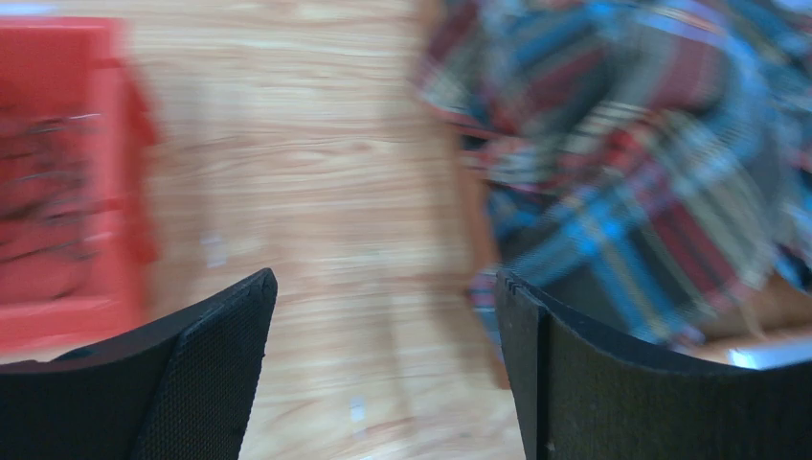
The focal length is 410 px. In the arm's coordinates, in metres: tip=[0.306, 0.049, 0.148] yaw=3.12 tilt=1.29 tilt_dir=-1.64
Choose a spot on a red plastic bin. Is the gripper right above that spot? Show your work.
Red plastic bin: pixel (66, 74)
Spot straight below the gripper: (356, 341)
Offset right in the image ≈ -0.194 m
Offset up in the image ≈ 0.149 m
Image right, in the arm's axes = (cos(yaw), sin(yaw)) = (cos(3.12), sin(3.12)) = (-1.000, 0.022)
Image up, in the arm's axes = (-sin(yaw), cos(yaw)) = (-0.022, -1.000)
Move = offset right × image right + offset up × image up = -0.194 × (-1.000, 0.022) + 0.149 × (-0.022, -1.000) = (0.191, -0.153) m
New position = tip + move = (0.306, 0.049) + (0.191, -0.153) = (0.497, -0.104) m
Distance to move = √(0.191² + (-0.153)²) = 0.245 m
Lined up (within 0.02 m)? 0.245 ≥ 0.02, so no
